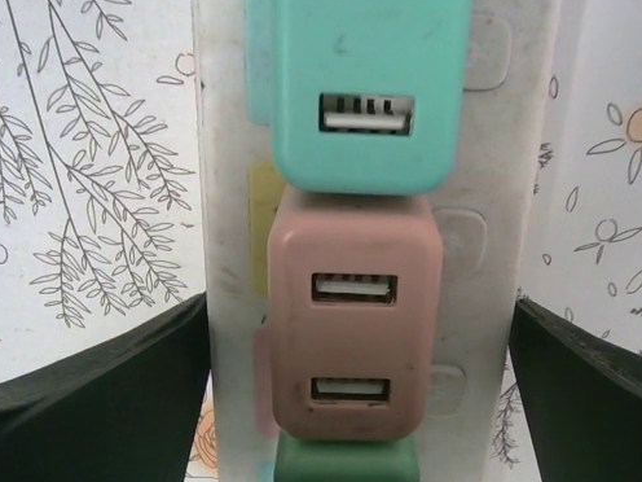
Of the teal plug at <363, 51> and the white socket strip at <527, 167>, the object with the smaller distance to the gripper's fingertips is the white socket strip.
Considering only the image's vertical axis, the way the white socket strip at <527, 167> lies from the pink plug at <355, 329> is up.
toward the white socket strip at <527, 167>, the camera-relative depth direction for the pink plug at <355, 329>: farther
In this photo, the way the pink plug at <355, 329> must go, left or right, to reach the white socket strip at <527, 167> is right.
